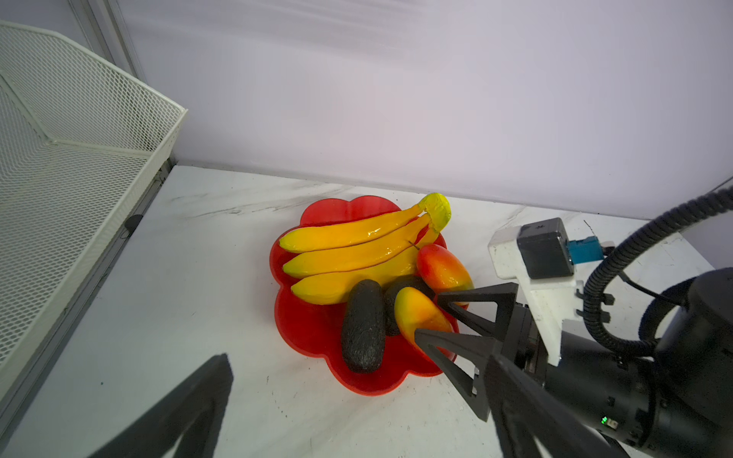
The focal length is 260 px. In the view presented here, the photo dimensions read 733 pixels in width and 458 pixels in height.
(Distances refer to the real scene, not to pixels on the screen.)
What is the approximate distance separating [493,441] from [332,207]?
0.328 m

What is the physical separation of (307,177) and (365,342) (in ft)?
1.141

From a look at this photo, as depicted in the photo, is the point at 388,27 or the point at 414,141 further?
the point at 414,141

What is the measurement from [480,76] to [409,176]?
199 mm

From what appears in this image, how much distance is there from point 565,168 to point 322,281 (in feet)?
1.826

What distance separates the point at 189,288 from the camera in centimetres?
32.3

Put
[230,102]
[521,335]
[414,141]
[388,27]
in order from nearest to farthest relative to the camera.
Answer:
[521,335] < [388,27] < [230,102] < [414,141]

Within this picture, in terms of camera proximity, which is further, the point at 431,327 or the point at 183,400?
the point at 431,327

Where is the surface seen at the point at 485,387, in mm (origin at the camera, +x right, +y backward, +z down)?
(47, -98, 58)

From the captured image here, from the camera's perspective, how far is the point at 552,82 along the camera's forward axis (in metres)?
0.416

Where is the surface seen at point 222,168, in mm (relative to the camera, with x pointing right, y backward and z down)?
(-265, -499, -102)

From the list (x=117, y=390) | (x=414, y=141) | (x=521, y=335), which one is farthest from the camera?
(x=414, y=141)

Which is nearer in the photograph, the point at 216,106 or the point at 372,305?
the point at 372,305

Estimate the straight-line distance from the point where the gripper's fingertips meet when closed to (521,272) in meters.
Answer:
0.148

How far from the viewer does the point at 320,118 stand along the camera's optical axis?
43.9 cm

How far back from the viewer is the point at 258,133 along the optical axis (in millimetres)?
451

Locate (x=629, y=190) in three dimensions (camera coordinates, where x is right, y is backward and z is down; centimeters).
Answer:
(61.9, -59.2, -7.5)

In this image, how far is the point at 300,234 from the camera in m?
0.315

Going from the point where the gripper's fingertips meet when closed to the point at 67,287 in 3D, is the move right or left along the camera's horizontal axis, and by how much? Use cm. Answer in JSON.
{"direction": "left", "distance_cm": 16.5}

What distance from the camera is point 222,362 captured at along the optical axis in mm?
89

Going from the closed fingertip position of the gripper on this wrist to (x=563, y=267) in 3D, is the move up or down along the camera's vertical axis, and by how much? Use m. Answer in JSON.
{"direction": "up", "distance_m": 0.025}

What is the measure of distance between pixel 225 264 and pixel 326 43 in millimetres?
318

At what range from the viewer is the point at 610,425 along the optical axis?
0.171 metres

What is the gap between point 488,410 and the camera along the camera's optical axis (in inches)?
7.99

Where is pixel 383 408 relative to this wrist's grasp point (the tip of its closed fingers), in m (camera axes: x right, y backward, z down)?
(0.026, -0.190, 0.138)

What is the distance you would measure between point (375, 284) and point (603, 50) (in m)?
0.473

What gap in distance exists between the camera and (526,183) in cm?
56.1
